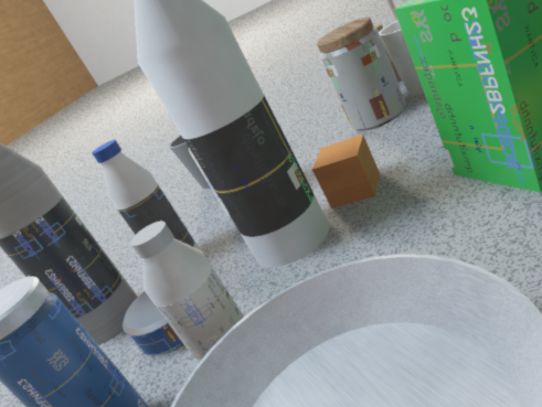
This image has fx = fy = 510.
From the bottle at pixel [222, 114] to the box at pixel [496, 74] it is 0.226 metres.
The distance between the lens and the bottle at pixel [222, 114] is 0.447 metres.
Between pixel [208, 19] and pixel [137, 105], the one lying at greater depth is pixel [137, 105].
